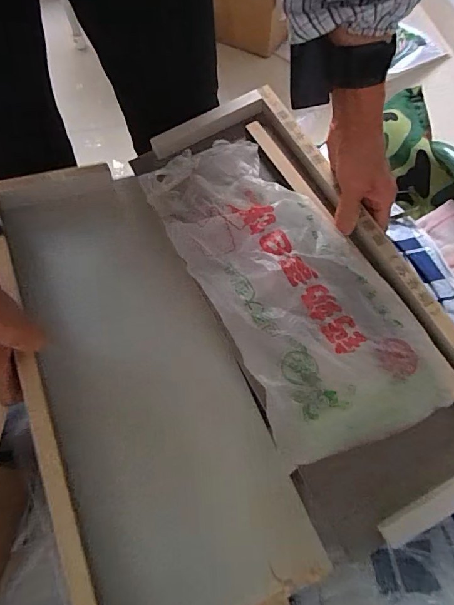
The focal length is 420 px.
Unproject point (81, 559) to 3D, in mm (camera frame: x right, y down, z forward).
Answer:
(-117, 204, 342)

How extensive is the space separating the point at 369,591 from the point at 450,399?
19.1 centimetres

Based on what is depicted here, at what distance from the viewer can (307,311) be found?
399 millimetres

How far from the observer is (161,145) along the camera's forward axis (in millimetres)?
533

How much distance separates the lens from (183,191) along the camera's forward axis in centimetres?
48.2

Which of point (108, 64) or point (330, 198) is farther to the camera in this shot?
point (108, 64)

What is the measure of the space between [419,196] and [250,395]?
13.76 inches

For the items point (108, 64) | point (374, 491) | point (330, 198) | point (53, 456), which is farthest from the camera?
point (108, 64)

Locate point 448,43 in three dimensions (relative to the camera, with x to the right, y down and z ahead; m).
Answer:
(0.857, -1.009, 1.601)

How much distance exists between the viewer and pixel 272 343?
0.390m

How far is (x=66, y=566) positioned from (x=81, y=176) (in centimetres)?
41.4

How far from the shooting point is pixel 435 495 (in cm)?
39.2

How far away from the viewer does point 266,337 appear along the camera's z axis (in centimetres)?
39.2

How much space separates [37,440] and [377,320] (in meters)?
0.330

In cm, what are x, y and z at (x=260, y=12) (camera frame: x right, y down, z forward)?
(11.7, -103.3, 144.1)

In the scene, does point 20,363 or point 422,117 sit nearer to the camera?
point 20,363

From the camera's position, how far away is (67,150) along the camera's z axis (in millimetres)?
661

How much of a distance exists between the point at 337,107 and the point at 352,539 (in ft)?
1.392

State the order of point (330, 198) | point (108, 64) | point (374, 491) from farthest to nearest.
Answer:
1. point (108, 64)
2. point (330, 198)
3. point (374, 491)

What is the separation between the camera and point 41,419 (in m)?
0.380

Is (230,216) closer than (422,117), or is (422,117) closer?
(230,216)

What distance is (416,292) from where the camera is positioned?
0.443 meters

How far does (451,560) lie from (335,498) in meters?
0.115
